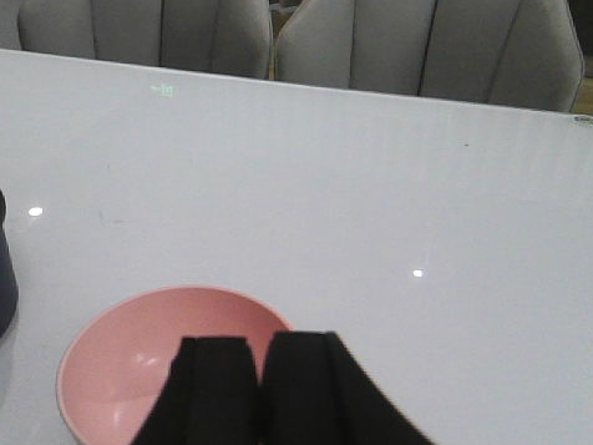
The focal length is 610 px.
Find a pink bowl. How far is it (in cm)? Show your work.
Pixel: (115, 365)
Edges: (64, 417), (247, 297)
Size in the image = √((247 − 64)² + (417 − 297)²) = 219 px
Physical size ≈ 12.9 cm
Distance = focal length × physical size ÷ size in the image = 610 × 12.9 ÷ 219 = 35.9 cm
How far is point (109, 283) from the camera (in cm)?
48.3
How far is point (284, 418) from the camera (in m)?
0.093
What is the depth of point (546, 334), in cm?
43.7
